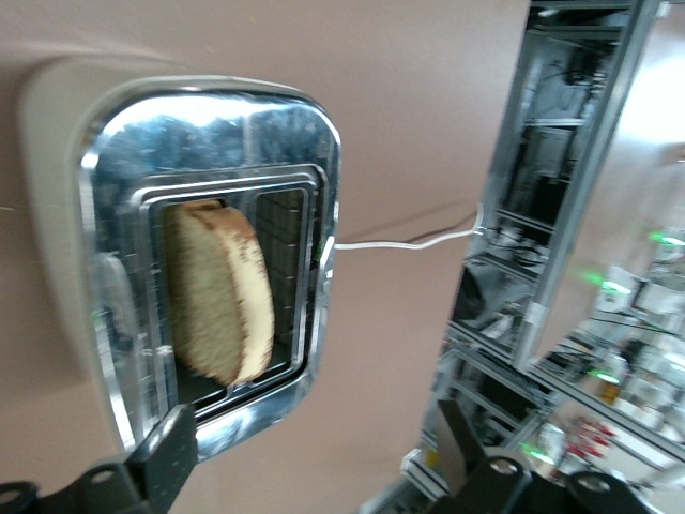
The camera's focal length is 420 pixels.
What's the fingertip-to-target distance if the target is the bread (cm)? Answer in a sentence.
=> I estimate 8.9 cm.
